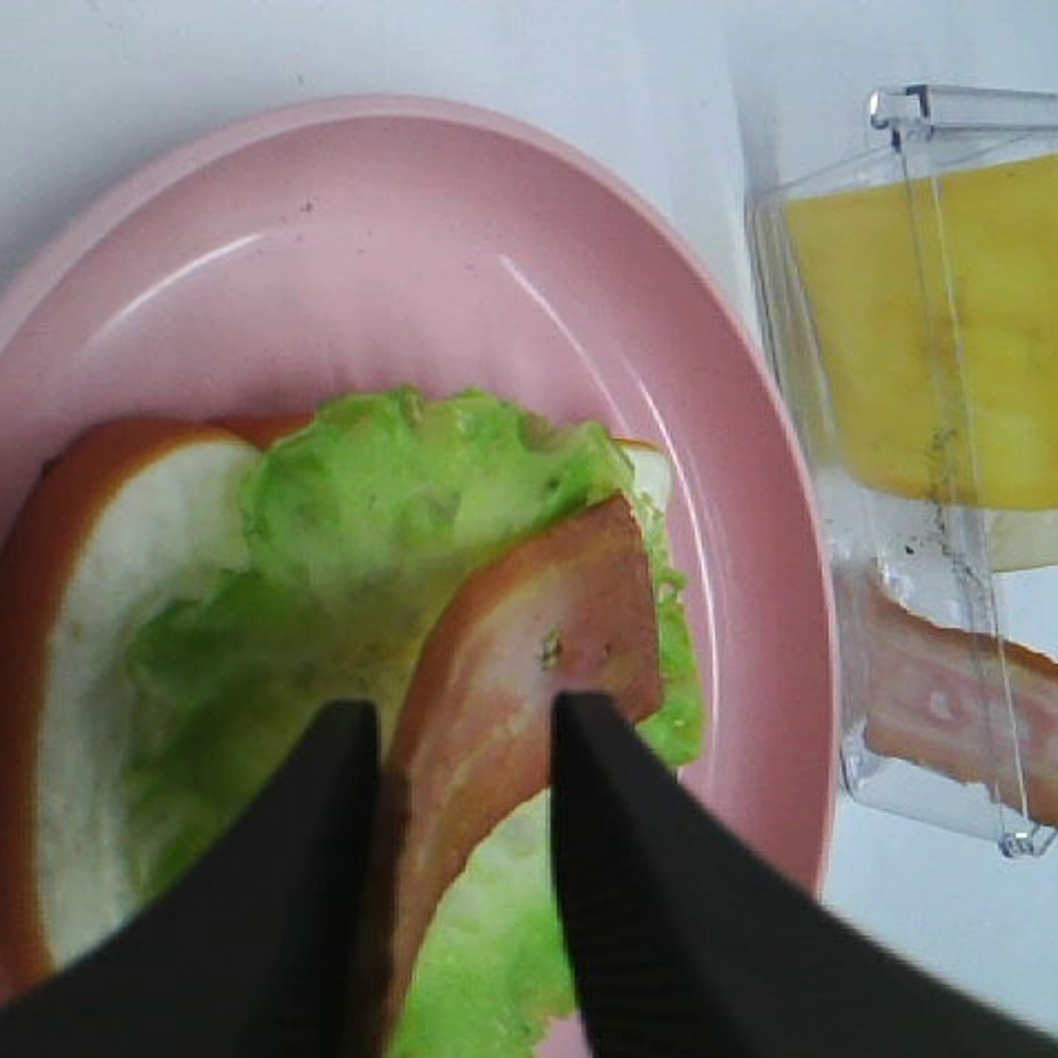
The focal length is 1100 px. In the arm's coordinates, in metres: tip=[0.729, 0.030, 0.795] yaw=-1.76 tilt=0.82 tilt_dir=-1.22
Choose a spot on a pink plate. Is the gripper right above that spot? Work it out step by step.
Pink plate: at (368, 243)
Going straight down, the gripper lands at: (265, 723)
Error right in the picture: about 0.037 m
Error up in the picture: about 0.075 m
Picture right, in the arm's axes = (cos(yaw), sin(yaw)) = (cos(-1.76), sin(-1.76)) = (-0.188, -0.982)
Picture up, in the arm's axes = (-sin(yaw), cos(yaw)) = (0.982, -0.188)
Move = error right * picture right + error up * picture up = 0.037 * (-0.188, -0.982) + 0.075 * (0.982, -0.188) = (0.067, -0.050) m
Target = tip + move = (0.729, 0.030) + (0.067, -0.050) = (0.796, -0.020) m
Length of the move = sqrt(0.067^2 + (-0.050)^2) = 0.084 m
Lined up (within 0.02 m)? 0.084 >= 0.02, so no
